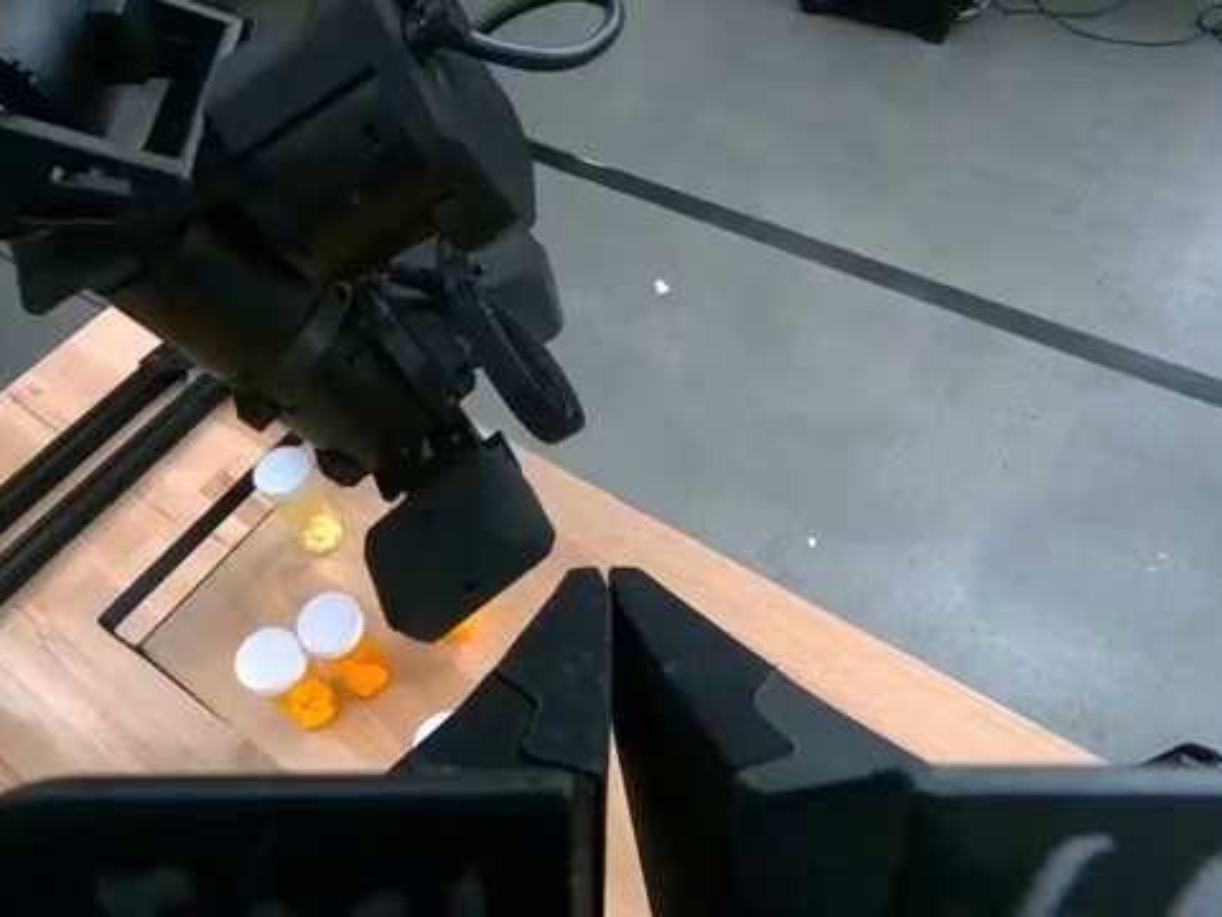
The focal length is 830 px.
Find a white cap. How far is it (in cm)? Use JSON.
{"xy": [332, 615], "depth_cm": 33.2}
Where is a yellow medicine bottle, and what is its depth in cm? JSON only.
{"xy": [286, 475], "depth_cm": 37.7}
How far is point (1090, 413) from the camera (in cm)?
159.0
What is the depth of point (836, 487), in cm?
155.8
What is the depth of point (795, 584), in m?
1.46
